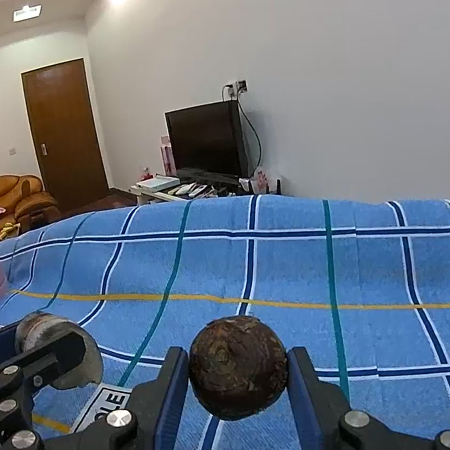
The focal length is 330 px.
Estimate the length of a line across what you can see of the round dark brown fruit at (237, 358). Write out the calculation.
Physical size ~ 3.9 cm
Edge pixels: (229, 316), (248, 417)
Size in pixels = sqrt((248 - 229)**2 + (417 - 316)**2) = 103 px
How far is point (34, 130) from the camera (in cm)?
333.9
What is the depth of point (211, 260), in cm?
33.0
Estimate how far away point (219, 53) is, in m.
1.632
